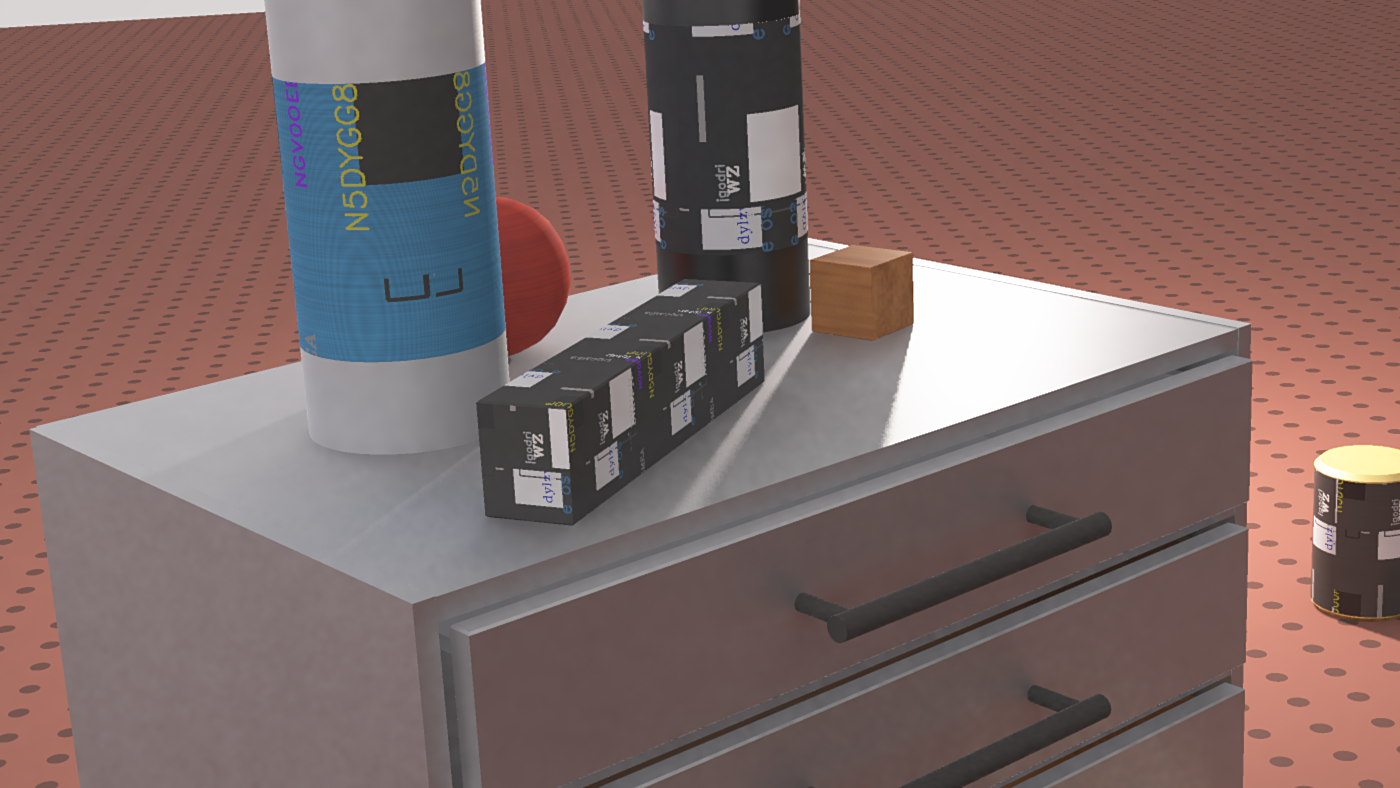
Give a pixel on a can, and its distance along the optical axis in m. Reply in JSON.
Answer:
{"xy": [1357, 533], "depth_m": 1.555}

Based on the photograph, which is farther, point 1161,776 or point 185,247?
point 185,247

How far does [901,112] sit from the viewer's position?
12.279ft

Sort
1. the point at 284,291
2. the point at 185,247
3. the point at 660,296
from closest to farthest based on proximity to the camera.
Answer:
the point at 660,296 → the point at 284,291 → the point at 185,247

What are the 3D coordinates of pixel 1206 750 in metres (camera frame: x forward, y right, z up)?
(1.075, 0.245, -0.173)

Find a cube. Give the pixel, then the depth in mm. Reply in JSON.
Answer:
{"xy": [862, 292], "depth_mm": 1055}

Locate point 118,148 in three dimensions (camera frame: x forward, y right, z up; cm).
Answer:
(378.3, -99.0, 41.8)

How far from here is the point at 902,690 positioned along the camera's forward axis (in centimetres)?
92.0

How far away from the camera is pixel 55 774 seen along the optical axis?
144.1 centimetres

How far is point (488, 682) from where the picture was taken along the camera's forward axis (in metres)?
0.774

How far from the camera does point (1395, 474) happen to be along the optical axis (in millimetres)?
1544

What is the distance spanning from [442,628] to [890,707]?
0.638 ft

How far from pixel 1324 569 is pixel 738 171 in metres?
0.713

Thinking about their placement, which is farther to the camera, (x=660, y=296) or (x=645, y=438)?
(x=660, y=296)

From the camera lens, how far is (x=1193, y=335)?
3.414 feet

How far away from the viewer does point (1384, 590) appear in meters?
1.564

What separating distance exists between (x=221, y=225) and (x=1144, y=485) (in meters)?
2.301

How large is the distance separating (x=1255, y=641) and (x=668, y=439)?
0.776 meters

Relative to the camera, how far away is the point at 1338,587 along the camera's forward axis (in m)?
1.574
